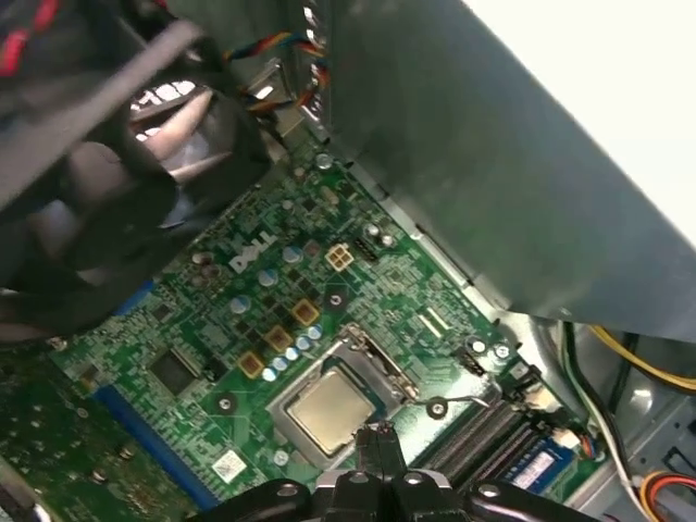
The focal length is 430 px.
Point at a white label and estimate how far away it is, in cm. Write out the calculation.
Pixel: (228, 467)
Opposite edges: (218, 475), (238, 457)
Apparent span = sqrt((238 - 218)^2 + (475 - 457)^2) = 27 px
Actual span ≈ 1.3 cm
Depth = focal length * actual span / apparent span = 430 * 1.3 / 27 = 20.7 cm
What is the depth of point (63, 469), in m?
0.15
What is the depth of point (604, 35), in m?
0.08
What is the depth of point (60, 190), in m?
0.10
